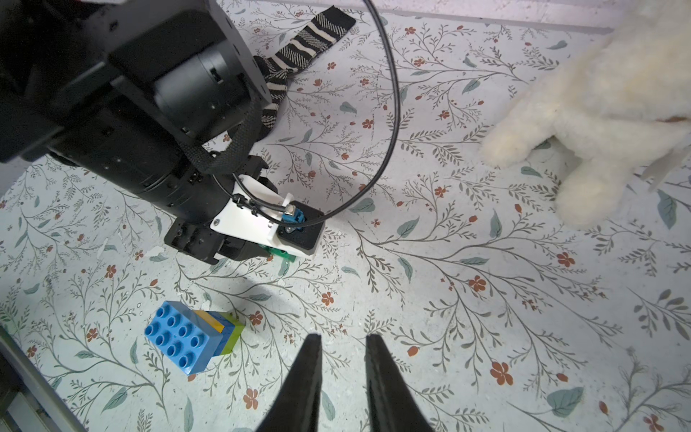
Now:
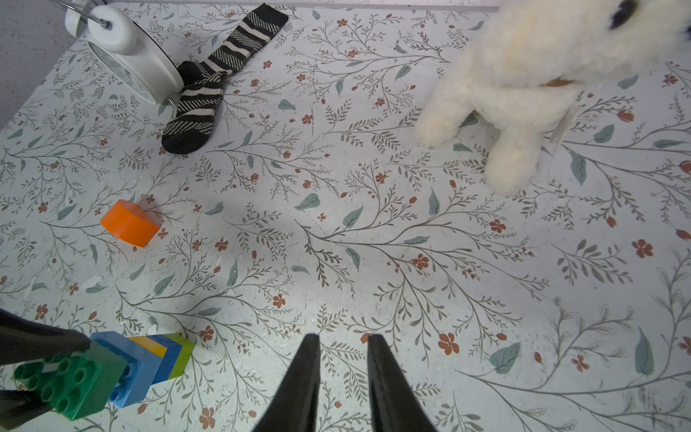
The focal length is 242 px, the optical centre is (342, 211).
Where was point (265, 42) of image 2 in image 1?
[331, 44]
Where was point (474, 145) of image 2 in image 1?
[544, 170]
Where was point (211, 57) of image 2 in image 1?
[278, 54]
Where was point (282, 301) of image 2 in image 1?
[330, 300]
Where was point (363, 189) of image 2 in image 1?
[420, 201]
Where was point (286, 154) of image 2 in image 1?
[344, 156]
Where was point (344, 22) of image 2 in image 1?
[412, 30]
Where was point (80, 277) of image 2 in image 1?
[145, 245]
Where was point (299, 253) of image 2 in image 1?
[350, 255]
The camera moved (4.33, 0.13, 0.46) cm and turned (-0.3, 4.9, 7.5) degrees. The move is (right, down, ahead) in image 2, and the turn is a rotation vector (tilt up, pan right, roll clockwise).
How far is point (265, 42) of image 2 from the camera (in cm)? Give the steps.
Same point in image 1: (331, 44)
Lens distortion: small, but non-square pixels can throw off triangulation
Depth by eye ≈ 43.2 cm
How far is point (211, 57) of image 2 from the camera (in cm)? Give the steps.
Same point in image 1: (278, 54)
Lens distortion: small, but non-square pixels can throw off triangulation
Depth by eye ≈ 43.9 cm
